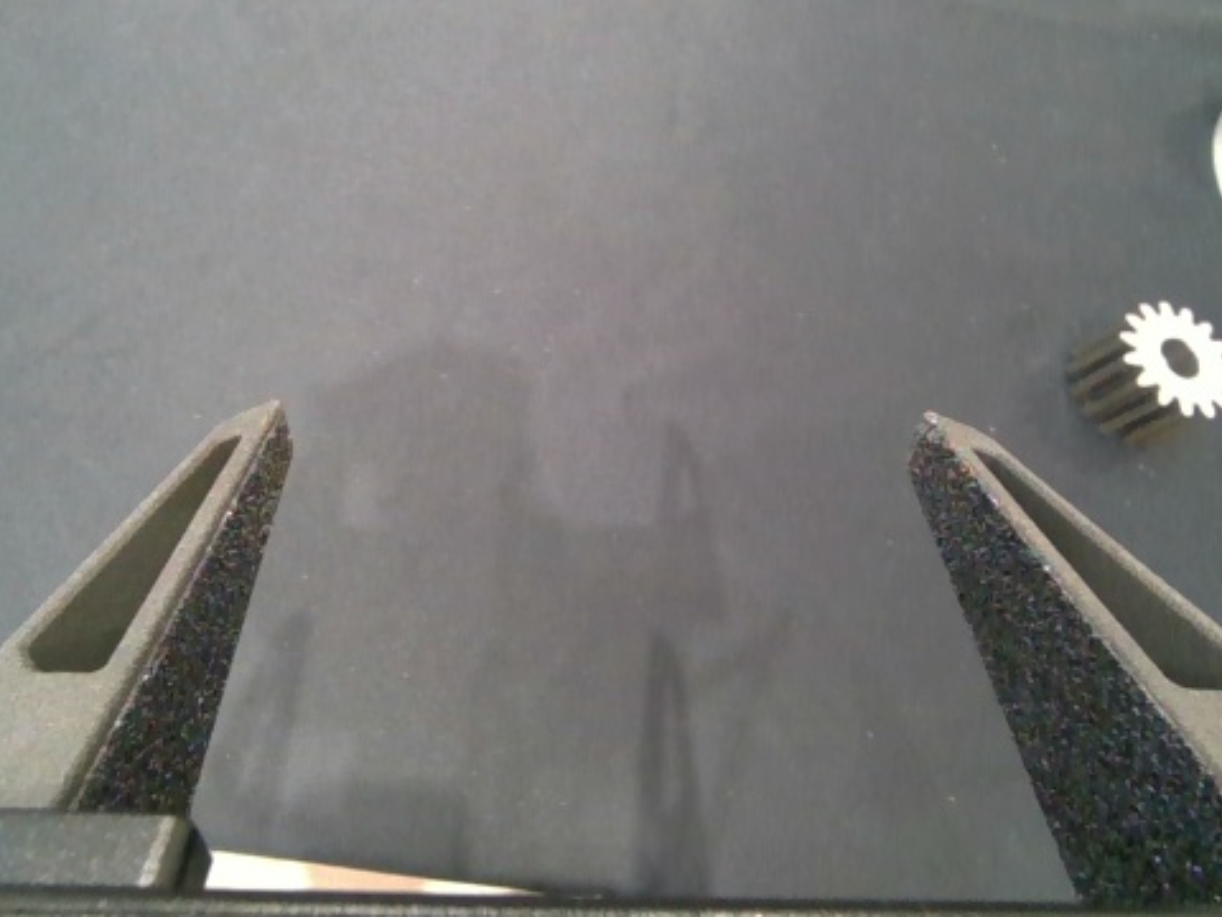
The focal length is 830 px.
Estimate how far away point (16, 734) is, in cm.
6.9
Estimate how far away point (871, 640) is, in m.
0.237
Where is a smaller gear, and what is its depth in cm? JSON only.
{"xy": [1151, 373], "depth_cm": 25.8}
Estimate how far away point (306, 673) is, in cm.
20.8
